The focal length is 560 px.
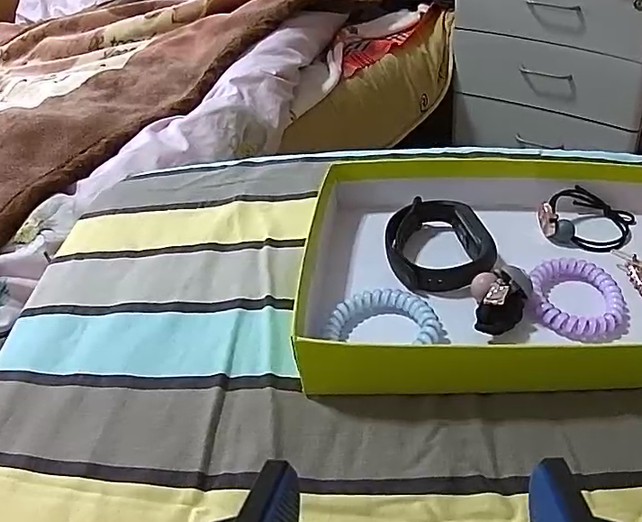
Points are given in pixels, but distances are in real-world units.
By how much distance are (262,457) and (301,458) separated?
0.016m

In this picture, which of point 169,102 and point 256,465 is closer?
point 256,465

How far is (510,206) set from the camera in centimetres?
32.8

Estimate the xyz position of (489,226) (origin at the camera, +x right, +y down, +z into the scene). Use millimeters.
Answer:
(99, -21, 317)

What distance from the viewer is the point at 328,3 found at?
91.9cm

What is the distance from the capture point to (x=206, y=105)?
2.127ft

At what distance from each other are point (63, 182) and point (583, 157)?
504 mm

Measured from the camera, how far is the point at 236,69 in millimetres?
725

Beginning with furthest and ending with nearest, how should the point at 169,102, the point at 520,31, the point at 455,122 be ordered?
the point at 455,122, the point at 520,31, the point at 169,102

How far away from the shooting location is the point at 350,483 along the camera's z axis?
7.89 inches

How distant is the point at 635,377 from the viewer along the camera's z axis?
0.207 m

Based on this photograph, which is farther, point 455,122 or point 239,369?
point 455,122

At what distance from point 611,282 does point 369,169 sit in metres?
0.155

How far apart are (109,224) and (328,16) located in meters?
0.694

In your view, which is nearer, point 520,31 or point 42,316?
point 42,316

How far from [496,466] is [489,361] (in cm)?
4.2

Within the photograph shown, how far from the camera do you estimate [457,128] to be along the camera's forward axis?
112.9cm

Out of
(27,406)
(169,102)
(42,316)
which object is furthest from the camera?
(169,102)

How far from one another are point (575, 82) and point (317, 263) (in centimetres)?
86.3

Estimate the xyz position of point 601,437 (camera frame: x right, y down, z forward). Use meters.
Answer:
(0.115, 0.072, 0.198)

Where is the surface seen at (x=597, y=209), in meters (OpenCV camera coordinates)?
(0.173, -0.036, 0.320)

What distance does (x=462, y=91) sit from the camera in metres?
1.074

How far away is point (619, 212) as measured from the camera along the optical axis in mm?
314
